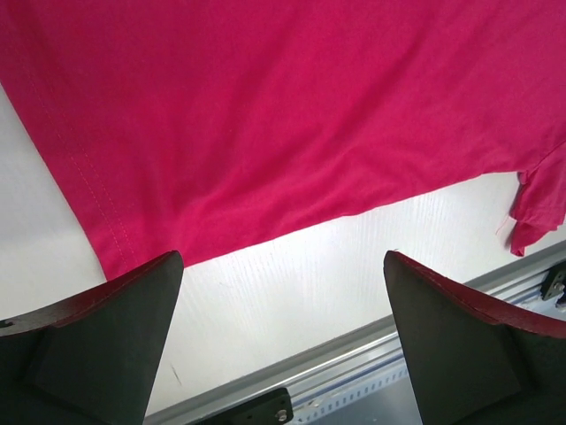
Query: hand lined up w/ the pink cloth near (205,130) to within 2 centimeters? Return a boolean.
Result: False
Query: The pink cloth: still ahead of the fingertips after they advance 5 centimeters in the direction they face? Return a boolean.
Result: True
